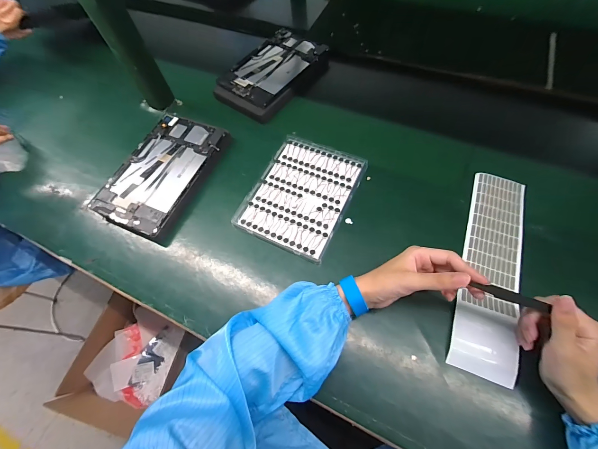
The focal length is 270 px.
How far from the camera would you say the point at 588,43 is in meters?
0.590

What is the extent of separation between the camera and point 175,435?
0.252 m

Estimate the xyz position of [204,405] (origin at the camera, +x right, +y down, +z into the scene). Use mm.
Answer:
(-102, 196, 297)

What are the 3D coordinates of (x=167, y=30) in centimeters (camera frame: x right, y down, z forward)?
(-61.5, -90.8, 128.2)

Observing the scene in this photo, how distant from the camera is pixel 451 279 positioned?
29.9 centimetres

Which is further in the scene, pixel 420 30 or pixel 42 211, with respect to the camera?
pixel 420 30

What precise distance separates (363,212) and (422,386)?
10.26 inches

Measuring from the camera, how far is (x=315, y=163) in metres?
0.511

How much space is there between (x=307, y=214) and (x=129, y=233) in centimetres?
31.3

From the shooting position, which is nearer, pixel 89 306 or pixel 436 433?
pixel 436 433

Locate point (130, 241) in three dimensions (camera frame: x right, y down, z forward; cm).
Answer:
(-29.1, 2.9, 47.3)

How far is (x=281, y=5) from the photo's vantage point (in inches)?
38.97

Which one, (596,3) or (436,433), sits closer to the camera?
(436,433)

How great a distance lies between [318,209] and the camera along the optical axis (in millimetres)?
472

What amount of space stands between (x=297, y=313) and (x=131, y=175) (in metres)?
0.402

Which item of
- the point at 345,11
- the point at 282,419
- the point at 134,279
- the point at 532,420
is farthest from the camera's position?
the point at 345,11

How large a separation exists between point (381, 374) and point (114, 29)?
67.7cm

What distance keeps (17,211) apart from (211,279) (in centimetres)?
42.9

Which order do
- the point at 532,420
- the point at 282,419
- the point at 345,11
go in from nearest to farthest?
the point at 532,420 < the point at 282,419 < the point at 345,11

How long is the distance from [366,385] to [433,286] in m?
0.163

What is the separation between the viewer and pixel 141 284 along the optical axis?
0.440 meters

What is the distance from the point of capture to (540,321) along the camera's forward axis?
12.22 inches

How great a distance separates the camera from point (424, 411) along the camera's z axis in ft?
1.128
